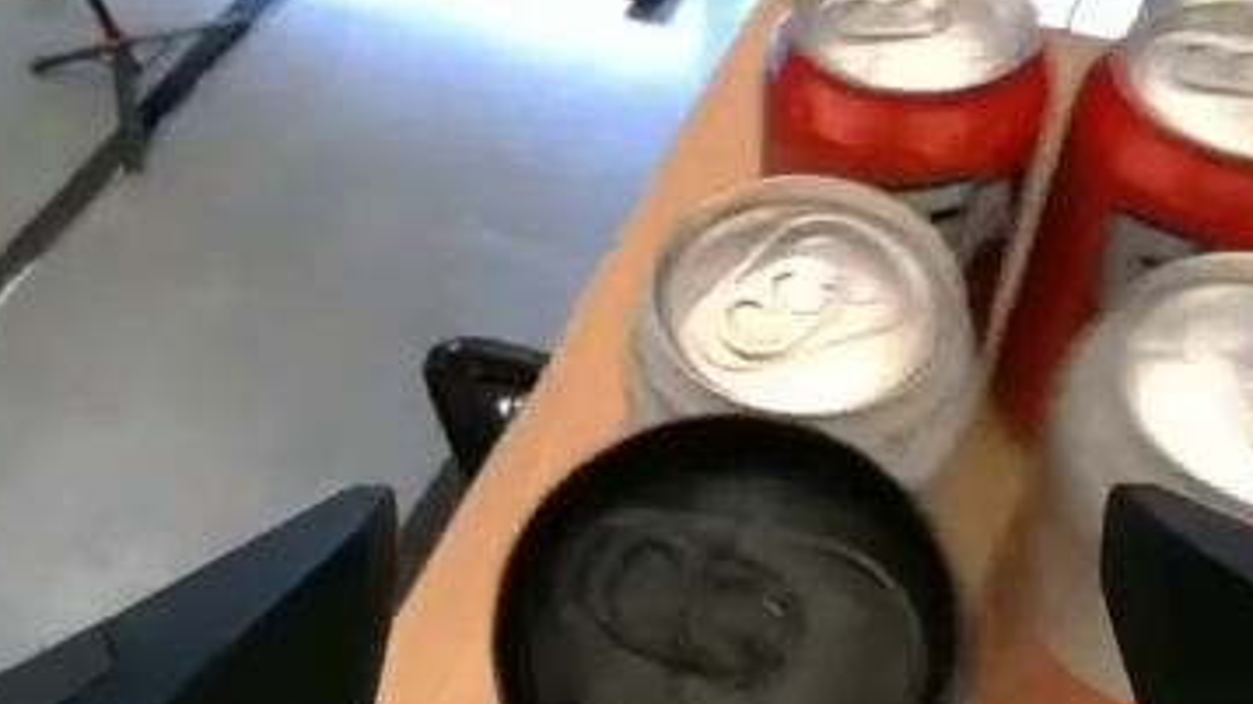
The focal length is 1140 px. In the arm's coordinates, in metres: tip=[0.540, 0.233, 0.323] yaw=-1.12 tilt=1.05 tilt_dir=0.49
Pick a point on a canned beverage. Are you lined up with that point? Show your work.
Canned beverage: at (799, 323)
Going straight down, the gripper lands at: (738, 644)
Error right in the image ≈ 0.014 m
Error up in the image ≈ 0.073 m
Image right, in the arm's axes = (cos(yaw), sin(yaw)) = (cos(-1.12), sin(-1.12)) = (0.436, -0.900)
Image up, in the arm's axes = (-sin(yaw), cos(yaw)) = (0.900, 0.436)
Move = error right · image right + error up · image up = 0.014 · (0.436, -0.900) + 0.073 · (0.900, 0.436) = (0.072, 0.019) m
Target = tip + move = (0.540, 0.233) + (0.072, 0.019) = (0.612, 0.252) m
Distance to move = √(0.072² + 0.019²) = 0.074 m
Lined up (within 0.02 m)? 0.074 ≥ 0.02, so no
